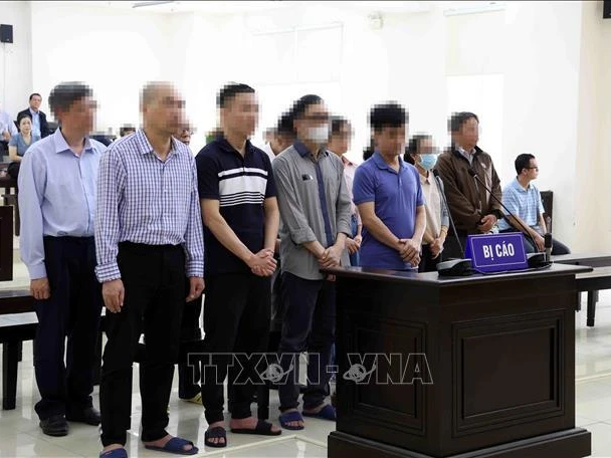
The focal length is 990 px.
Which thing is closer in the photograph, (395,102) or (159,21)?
(395,102)

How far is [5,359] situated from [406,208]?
1954 mm

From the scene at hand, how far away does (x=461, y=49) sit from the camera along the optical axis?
13.3 m

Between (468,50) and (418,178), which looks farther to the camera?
(468,50)

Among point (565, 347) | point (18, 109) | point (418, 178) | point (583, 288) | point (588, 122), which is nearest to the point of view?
point (565, 347)

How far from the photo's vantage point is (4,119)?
50.0ft

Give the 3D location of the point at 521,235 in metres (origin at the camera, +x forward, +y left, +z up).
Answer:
(3.71, -0.81, -0.02)

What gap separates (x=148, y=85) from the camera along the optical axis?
3593 millimetres

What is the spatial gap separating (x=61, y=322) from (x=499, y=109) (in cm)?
988

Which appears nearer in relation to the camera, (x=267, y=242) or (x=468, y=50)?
(x=267, y=242)

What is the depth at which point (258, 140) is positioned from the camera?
526 inches

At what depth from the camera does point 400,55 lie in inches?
553

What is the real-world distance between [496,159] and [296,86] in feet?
16.8

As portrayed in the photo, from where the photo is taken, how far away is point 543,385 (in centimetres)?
368

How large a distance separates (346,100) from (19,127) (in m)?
5.36

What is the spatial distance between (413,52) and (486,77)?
1.29 m

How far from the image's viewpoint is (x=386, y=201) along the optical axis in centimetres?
419

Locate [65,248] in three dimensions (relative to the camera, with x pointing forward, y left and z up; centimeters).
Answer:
(394, 95, -8)

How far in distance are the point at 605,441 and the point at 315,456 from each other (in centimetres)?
124

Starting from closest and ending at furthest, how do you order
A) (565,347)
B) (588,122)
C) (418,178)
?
1. (565,347)
2. (418,178)
3. (588,122)

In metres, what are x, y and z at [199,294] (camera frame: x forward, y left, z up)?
(3.77, 0.40, -0.25)

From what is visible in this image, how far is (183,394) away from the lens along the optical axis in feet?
15.5

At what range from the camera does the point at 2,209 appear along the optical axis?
3.45 m
